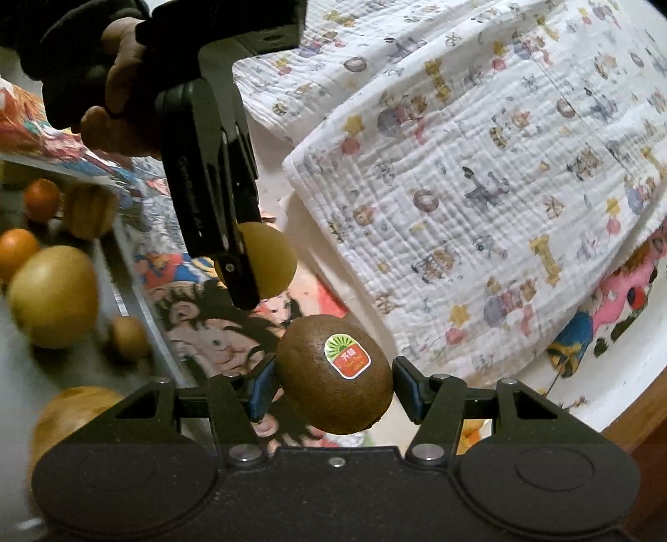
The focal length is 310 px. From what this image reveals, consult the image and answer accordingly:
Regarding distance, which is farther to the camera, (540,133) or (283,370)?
(540,133)

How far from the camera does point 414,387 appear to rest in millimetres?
107

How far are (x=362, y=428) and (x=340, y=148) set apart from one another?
0.381 metres

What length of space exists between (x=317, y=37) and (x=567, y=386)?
764 millimetres

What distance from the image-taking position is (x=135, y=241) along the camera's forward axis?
0.236m

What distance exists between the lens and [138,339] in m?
0.166

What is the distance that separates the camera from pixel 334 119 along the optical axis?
39.9 cm

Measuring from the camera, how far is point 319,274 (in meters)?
0.493

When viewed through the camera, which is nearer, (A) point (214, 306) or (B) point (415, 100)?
(A) point (214, 306)

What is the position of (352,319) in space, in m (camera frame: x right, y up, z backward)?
(0.023, -0.050, -0.485)

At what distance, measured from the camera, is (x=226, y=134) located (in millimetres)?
157

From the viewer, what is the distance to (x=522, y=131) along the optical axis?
0.361 meters

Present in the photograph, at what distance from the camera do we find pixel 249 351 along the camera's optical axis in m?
0.277

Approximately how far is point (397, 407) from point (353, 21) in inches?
27.46

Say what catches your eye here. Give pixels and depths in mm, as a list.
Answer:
- metal tray (137, 300): 195 mm
- brown kiwi (334, 375): 120 mm
- white quilted cartoon-print blanket (480, 167): 388 mm

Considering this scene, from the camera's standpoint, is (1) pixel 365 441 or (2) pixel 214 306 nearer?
(2) pixel 214 306

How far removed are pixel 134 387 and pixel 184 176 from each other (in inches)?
5.29

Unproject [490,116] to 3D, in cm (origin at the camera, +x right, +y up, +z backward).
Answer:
(22.9, 25.6, -37.4)
